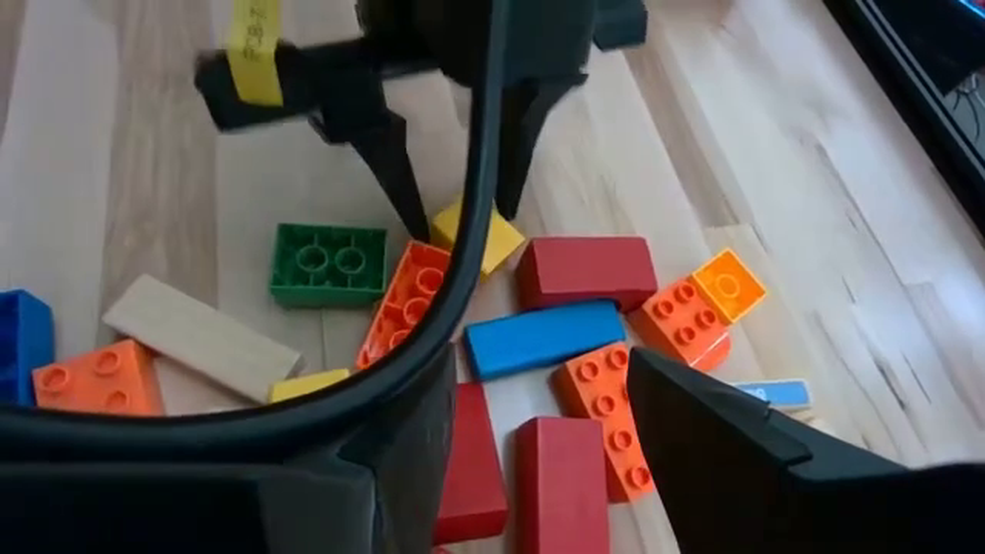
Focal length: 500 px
<question>After the wrist spins the camera 360 degrees about its viewing axis, where does the green block near (x=330, y=259) appear, left or right?</question>
<answer>left</answer>
<question>In the camera image, which side of the green block near (x=330, y=259), left or right, is the one nearer the gripper?</question>
<answer>right</answer>
<question>If objects were handed over in order from the top of the image to the bottom, which of the red block near (x=562, y=508) or the orange brick near (x=103, y=383) would be handed over last?</question>
<answer>the red block</answer>
<question>If the two objects switched spots, which would shift right in the camera's view, the orange brick near (x=103, y=383) or the blue block near (x=517, y=343)?</question>
<answer>the orange brick</answer>
<question>To drag a selection box from the center of the blue block near (x=517, y=343) to the center of the red block near (x=562, y=508) in top-origin pixel coordinates, would the y displacement be negative or positive?</question>
<answer>positive</answer>
<question>If the image were flipped top-to-bottom, would the orange brick near (x=103, y=383) lie to the left or right of the blue block near (x=517, y=343)?</question>
<answer>left</answer>
